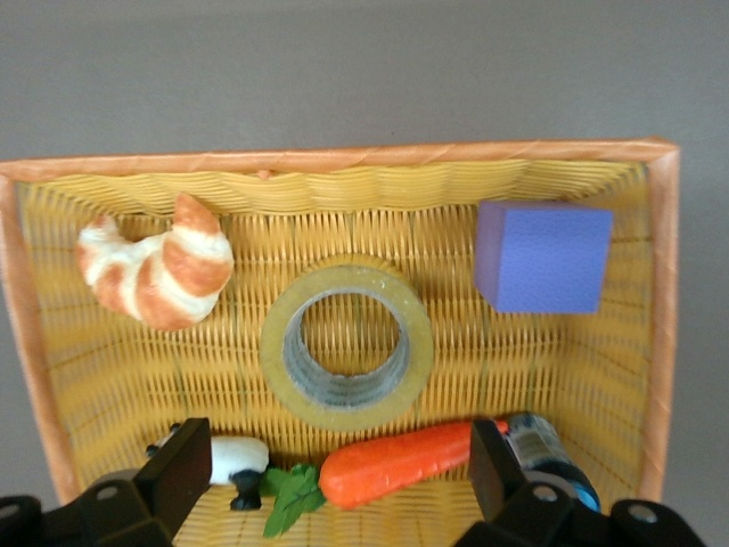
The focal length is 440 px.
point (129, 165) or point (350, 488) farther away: point (350, 488)
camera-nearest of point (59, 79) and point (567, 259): point (567, 259)
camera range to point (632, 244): 10.4 inches
